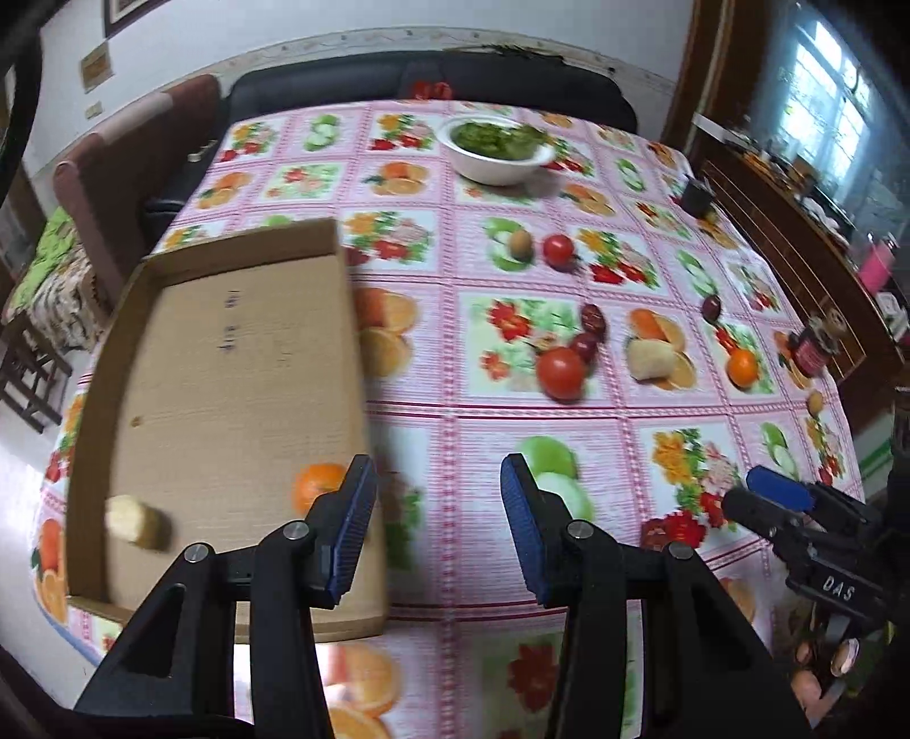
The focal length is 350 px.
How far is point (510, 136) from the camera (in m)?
0.342
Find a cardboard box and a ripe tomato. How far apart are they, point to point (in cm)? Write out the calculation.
Cardboard box: pixel (226, 383), depth ≈ 21.1 cm
Ripe tomato: pixel (561, 368), depth ≈ 21.0 cm
Gap in the image plane ≈ 22.3 cm
Depth gap = 21.1 - 21.0 = 0.1 cm
Distance = √(gap in the image plane² + depth gap²) = √(22.3² + 0.1²) = 22.3 cm
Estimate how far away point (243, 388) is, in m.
0.210
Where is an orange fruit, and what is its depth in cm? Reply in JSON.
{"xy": [320, 478], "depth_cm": 15.6}
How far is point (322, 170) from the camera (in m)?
0.387
